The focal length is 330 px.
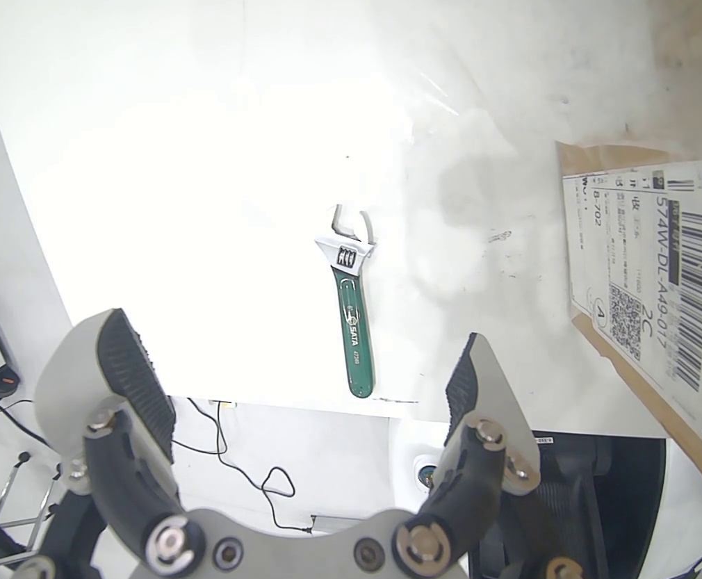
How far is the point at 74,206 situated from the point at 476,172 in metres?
0.340

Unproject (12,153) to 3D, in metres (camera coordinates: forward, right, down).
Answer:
(0.276, -0.326, -0.136)

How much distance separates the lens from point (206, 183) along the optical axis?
9.88 inches

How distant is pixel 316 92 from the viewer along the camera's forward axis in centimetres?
22.0

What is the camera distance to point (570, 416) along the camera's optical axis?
253mm

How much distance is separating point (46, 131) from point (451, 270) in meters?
0.363

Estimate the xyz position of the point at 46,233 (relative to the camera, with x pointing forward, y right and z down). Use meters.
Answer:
(0.299, -0.312, -0.061)

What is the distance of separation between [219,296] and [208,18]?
0.650ft

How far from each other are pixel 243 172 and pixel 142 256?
131 millimetres

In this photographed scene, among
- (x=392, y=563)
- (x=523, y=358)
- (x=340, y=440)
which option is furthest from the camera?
(x=340, y=440)

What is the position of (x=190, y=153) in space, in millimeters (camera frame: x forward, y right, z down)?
(246, -121, -105)

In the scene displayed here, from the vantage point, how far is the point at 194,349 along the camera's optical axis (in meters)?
0.305

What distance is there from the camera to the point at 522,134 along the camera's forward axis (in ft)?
0.682

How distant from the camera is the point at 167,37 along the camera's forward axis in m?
0.223

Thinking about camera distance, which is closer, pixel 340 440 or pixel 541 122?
pixel 541 122

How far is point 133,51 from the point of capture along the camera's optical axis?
22.9cm

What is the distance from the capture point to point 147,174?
0.258m

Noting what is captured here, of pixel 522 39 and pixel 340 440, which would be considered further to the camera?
pixel 340 440

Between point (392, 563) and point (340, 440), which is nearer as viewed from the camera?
point (392, 563)

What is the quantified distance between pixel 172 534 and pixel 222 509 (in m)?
1.634

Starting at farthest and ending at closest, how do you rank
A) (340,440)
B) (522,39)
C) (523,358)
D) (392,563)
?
(340,440), (523,358), (522,39), (392,563)

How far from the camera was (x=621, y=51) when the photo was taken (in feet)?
0.613

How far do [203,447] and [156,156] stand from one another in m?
1.273
